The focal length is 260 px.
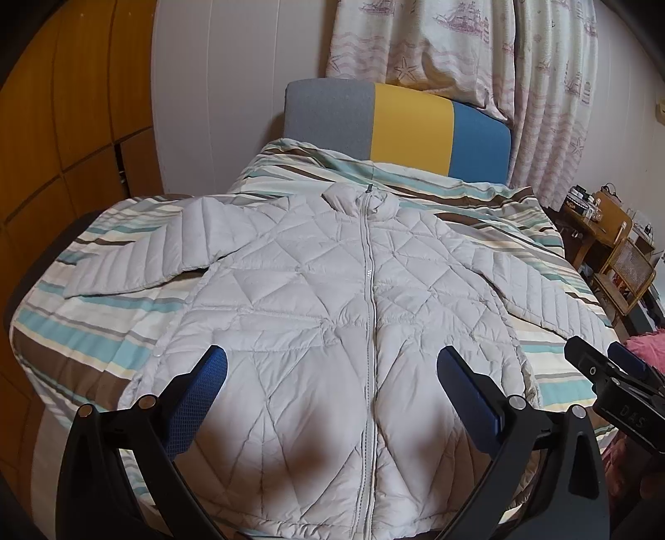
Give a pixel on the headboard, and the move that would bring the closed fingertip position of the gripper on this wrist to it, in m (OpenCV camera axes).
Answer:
[399, 125], offset (0.287, -0.694, 0.809)

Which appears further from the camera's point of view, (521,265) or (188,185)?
(188,185)

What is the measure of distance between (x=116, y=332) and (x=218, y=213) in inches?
10.67

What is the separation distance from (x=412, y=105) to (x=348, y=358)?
110.3cm

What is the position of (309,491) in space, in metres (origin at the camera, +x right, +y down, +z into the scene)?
(-0.021, 0.187, 0.169)

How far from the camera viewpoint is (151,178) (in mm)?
1248

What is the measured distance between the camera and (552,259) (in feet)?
1.836

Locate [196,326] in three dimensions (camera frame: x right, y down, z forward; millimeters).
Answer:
(-163, 57, 275)

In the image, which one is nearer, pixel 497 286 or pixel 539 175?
pixel 497 286

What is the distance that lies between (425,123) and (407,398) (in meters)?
1.114

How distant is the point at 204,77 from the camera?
97.7 centimetres

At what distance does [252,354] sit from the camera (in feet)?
0.867

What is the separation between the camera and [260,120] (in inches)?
46.48

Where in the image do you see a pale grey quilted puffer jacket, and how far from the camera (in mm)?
[333, 316], 324 mm

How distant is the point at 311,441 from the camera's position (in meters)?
0.203

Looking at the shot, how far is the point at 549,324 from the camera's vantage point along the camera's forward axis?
370 millimetres

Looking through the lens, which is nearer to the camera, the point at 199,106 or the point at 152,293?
the point at 152,293

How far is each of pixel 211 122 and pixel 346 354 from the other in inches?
59.60

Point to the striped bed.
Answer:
(83, 332)

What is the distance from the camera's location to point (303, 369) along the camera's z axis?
259 millimetres
